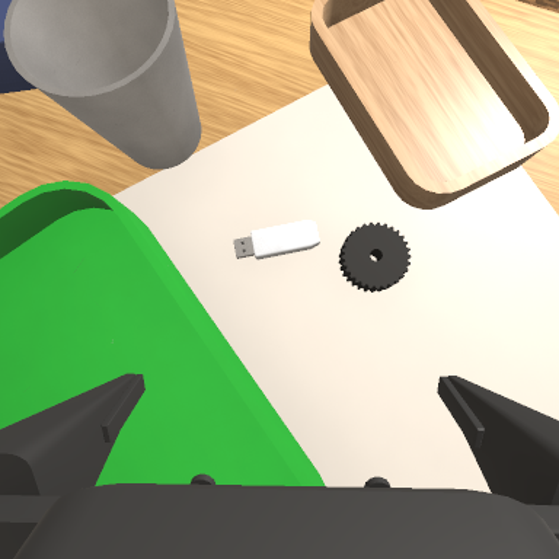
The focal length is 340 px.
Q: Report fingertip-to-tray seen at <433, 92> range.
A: 224 mm
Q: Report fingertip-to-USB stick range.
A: 110 mm
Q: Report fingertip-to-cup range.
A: 218 mm
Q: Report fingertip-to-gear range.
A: 113 mm
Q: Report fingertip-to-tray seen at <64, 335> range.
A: 169 mm
